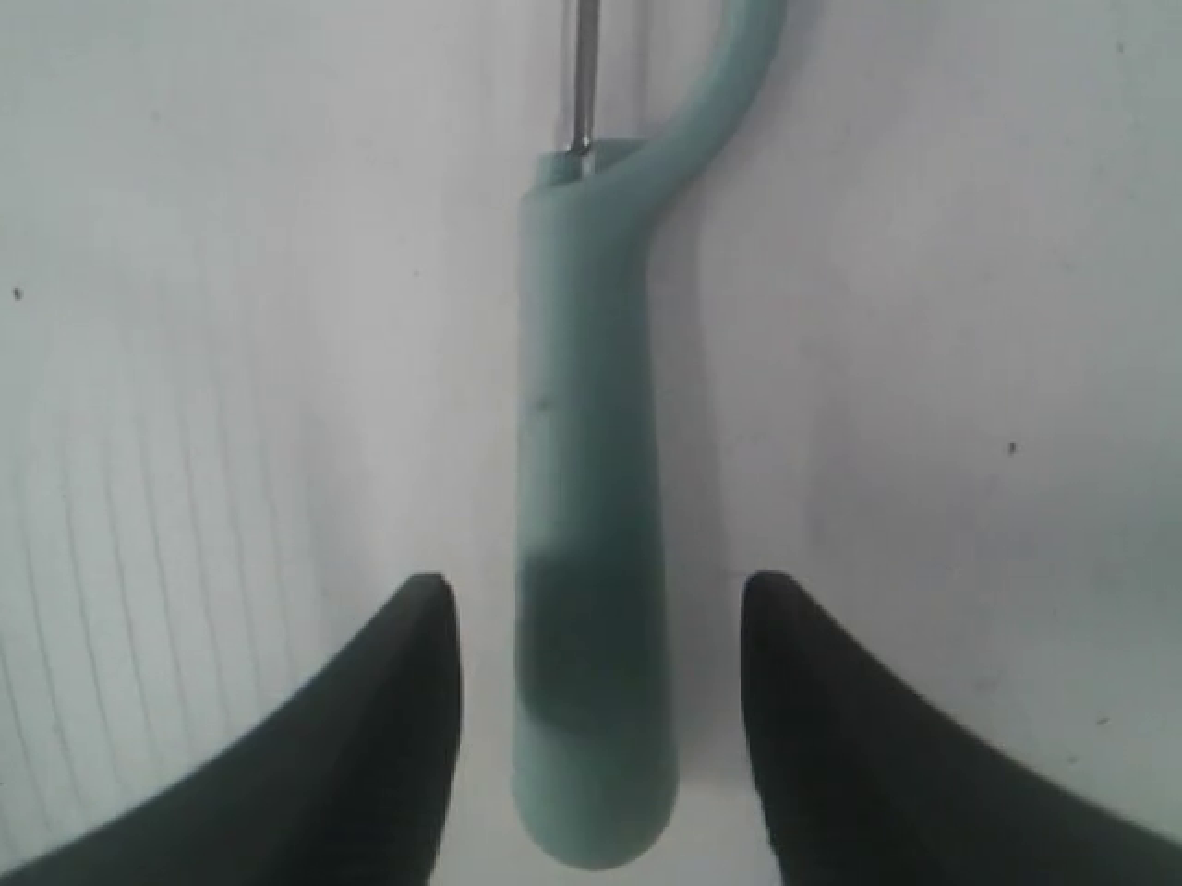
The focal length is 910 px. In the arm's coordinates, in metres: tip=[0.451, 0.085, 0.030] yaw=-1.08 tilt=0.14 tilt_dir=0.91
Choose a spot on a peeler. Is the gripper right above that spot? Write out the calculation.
Peeler: pixel (588, 464)
Going straight down, the gripper lands at: (602, 635)
Offset right in the image ≈ -0.003 m
Offset up in the image ≈ 0.024 m
Image right, in the arm's axes = (cos(yaw), sin(yaw)) = (cos(-1.08), sin(-1.08)) = (0.471, -0.882)
Image up, in the arm's axes = (-sin(yaw), cos(yaw)) = (0.882, 0.471)
Move = offset right × image right + offset up × image up = -0.003 × (0.471, -0.882) + 0.024 × (0.882, 0.471) = (0.020, 0.014) m
Target = tip + move = (0.451, 0.085) + (0.020, 0.014) = (0.471, 0.099) m
Length of the move = √(0.020² + 0.014²) = 0.024 m
Lined up (within 0.02 m)? 0.024 ≥ 0.02, so no
